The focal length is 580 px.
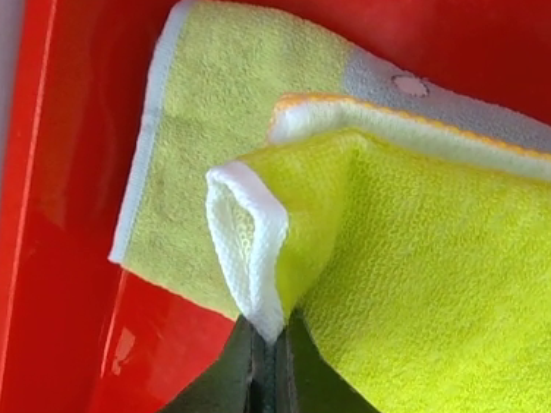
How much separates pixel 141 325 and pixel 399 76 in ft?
0.625

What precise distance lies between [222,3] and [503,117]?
0.117 metres

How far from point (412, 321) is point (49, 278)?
162 mm

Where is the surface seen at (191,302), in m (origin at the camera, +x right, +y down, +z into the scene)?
(-0.044, 0.050, 0.296)

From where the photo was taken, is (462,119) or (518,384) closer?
(518,384)

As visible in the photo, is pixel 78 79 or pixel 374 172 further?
pixel 78 79

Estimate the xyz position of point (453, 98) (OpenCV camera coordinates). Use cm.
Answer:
(6.6, -4.0, 21.7)

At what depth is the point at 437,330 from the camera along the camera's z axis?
0.517 ft

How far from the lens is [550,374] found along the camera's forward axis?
161 mm

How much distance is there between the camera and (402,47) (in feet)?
0.736

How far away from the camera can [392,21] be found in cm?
22.3

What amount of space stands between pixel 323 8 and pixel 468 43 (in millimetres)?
57

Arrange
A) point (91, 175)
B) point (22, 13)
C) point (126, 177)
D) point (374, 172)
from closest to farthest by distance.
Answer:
point (374, 172) → point (22, 13) → point (91, 175) → point (126, 177)

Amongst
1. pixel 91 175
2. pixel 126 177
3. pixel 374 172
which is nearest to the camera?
pixel 374 172

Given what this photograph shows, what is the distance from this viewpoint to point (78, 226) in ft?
0.812

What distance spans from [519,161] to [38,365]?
0.754ft

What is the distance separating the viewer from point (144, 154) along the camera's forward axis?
25.0cm

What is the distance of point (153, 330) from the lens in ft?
1.020

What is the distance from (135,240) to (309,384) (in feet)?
0.605

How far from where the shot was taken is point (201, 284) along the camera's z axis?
26.5 centimetres

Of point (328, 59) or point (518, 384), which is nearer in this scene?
point (518, 384)

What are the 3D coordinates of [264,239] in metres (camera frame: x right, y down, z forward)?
(-0.002, 0.007, 0.124)

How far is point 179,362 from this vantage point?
311 mm
